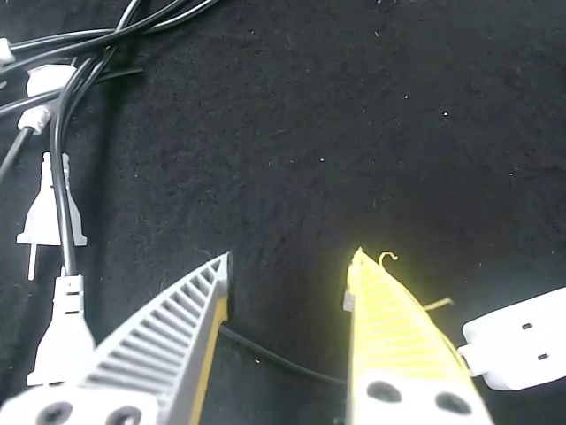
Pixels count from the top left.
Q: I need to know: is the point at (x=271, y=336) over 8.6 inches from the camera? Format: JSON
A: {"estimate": false}
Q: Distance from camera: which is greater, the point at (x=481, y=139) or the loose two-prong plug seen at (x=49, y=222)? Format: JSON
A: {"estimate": "point at (x=481, y=139)"}
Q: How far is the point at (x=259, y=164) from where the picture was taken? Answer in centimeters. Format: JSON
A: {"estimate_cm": 19.4}
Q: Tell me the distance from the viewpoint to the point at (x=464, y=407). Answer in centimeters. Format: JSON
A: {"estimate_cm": 7.4}
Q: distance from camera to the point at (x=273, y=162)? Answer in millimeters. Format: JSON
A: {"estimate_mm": 195}
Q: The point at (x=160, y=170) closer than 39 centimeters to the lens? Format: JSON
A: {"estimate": true}
